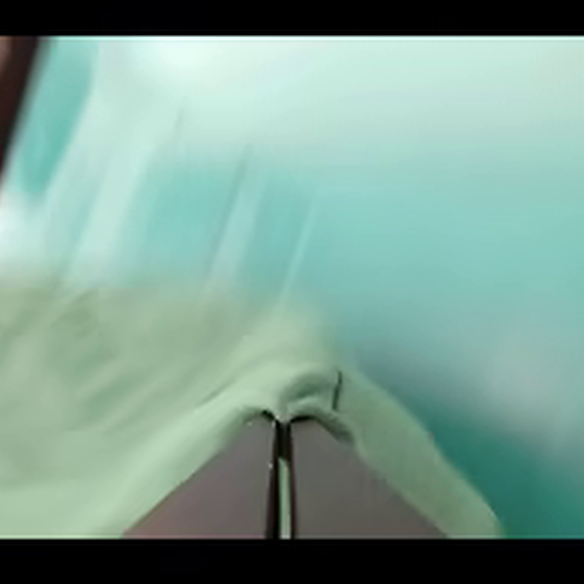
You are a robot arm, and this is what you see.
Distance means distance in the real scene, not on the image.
Measured point to point, point <303, 468> and point <300, 495> are 0.3 in apart.
The segment joining point <360, 504> and point <378, 492> has a length of 0.3 in.
In camera coordinates, point <303, 468> has a depth of 5.2 in.
Seen from the camera, point <300, 495> lies at a depth of 4.9 in.
The z-distance from the camera to point <360, 504> is 4.5 in.
Measured from the camera, point <294, 471> is 5.2 in away.
